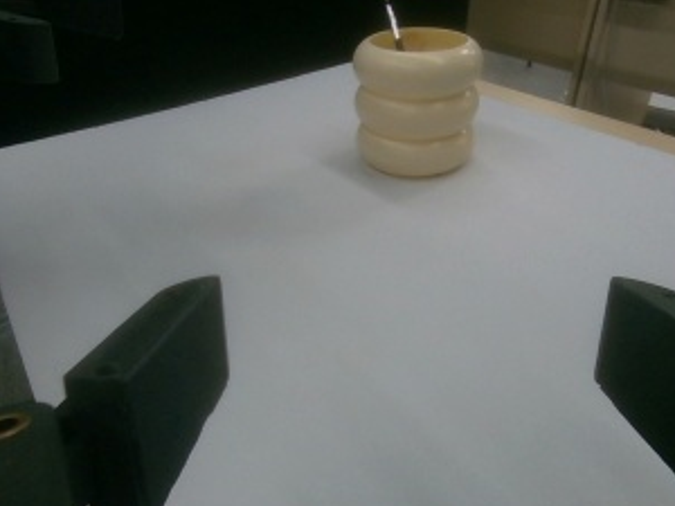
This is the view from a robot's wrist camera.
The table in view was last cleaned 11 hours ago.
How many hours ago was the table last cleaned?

11 hours ago

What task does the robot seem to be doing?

The open gripper may be about to reach for something on the table, but the exact task isn't clear.

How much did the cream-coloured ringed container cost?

The photo doesn't show its price, so I can't tell.

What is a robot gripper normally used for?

Grasping and moving objects

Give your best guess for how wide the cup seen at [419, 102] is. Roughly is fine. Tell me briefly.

About 96mm across.

